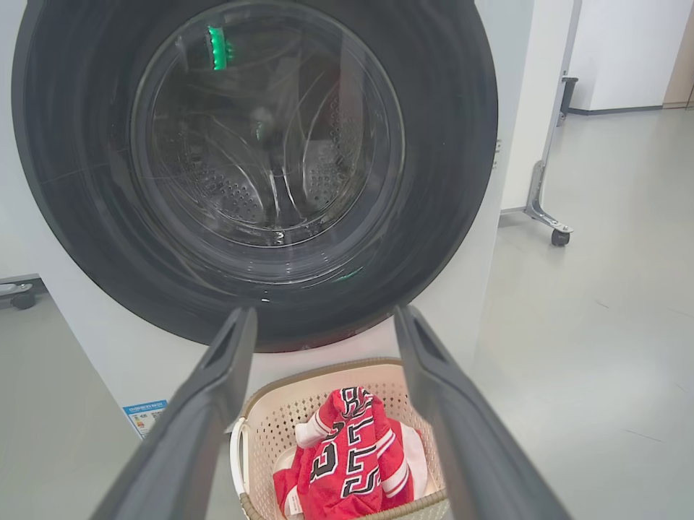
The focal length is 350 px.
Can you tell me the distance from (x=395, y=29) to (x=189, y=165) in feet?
0.835

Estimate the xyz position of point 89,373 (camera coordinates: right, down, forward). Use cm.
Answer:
(-50.3, 22.3, 63.6)

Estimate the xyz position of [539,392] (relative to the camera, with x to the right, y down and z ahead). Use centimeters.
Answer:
(37.1, 25.7, 68.6)

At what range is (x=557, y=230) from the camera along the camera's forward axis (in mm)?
1179

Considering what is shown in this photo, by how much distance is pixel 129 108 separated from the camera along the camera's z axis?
32.8 centimetres

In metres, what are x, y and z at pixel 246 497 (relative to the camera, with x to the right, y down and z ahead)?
(-0.104, 0.249, 0.347)

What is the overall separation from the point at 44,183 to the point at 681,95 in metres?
3.995

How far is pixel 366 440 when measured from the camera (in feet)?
1.314

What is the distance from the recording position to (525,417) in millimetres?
633

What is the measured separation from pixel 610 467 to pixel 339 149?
0.648 m

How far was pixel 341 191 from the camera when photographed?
1.496 feet

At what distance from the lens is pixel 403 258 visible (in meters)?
0.447

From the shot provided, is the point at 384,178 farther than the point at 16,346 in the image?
No

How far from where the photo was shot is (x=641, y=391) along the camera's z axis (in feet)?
2.325

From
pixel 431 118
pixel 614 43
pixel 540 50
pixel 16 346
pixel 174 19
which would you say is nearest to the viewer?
pixel 174 19

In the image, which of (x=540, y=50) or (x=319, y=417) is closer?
(x=319, y=417)

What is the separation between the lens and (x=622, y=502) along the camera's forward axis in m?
0.513

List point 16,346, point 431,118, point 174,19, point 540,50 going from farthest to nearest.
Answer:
1. point 540,50
2. point 16,346
3. point 431,118
4. point 174,19

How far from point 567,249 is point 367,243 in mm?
1037

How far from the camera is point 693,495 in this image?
0.529m

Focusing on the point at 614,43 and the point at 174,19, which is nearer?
the point at 174,19

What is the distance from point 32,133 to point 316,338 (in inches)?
14.30

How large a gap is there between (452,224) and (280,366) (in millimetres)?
309
